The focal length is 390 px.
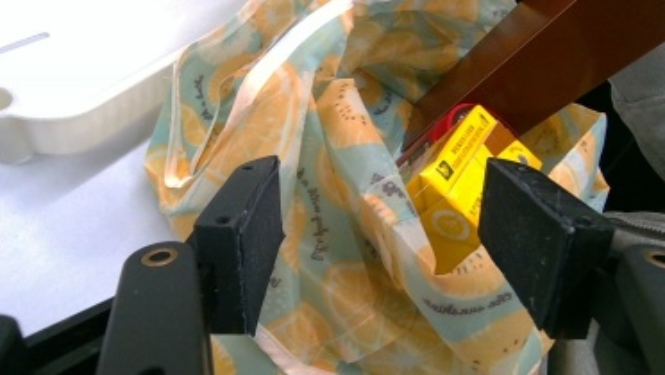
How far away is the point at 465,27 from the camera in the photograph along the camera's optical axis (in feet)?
0.861

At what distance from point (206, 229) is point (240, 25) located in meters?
0.182

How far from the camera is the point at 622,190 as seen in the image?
48.6cm

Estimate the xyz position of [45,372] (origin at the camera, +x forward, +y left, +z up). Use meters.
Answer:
(0.060, 0.043, -0.028)

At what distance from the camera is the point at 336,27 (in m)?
0.155

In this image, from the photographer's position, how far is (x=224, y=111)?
0.701ft

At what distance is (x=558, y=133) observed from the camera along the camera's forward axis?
9.79 inches

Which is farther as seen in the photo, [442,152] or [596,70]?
[596,70]

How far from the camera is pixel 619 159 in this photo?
47.3 centimetres

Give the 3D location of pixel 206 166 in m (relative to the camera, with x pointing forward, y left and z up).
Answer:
(0.152, 0.049, 0.008)

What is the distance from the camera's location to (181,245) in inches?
2.88

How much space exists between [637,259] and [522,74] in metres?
0.181

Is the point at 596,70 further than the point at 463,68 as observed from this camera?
No

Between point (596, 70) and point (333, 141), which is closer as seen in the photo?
point (333, 141)

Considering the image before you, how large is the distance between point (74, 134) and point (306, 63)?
0.114 metres

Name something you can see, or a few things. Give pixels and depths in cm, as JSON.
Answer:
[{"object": "yellow box", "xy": [454, 181], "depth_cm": 13.9}, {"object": "brown carton", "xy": [574, 47], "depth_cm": 19.6}]

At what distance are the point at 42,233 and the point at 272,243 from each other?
137 millimetres

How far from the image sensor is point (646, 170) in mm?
456
